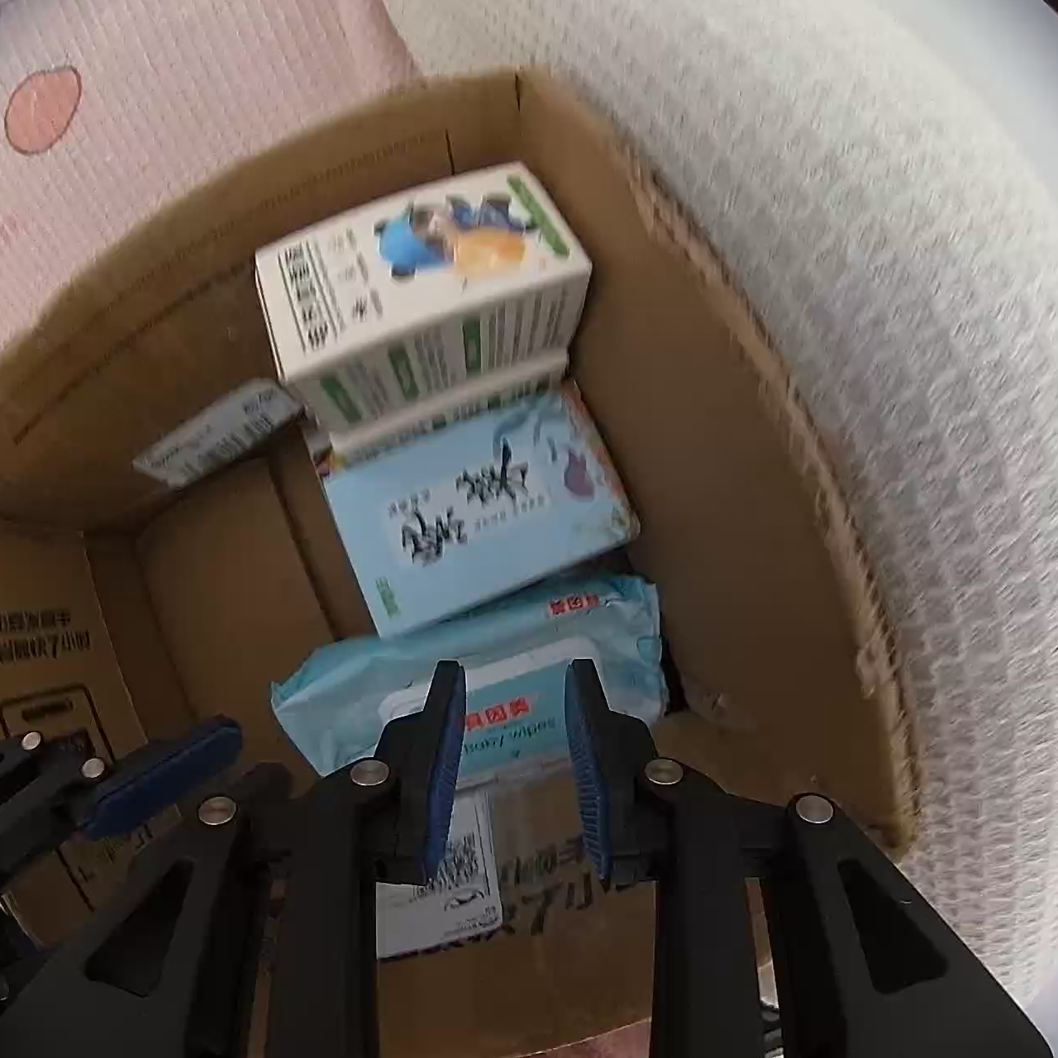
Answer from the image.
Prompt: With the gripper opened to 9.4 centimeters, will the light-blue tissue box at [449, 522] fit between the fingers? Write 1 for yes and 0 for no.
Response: 1

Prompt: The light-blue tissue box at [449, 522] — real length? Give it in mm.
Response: 103 millimeters

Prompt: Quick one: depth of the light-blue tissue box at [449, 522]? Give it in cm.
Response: 18.2 centimeters

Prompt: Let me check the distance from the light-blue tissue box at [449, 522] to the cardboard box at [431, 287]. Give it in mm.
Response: 83 millimeters

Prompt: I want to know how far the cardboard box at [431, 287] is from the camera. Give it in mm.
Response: 131 millimeters

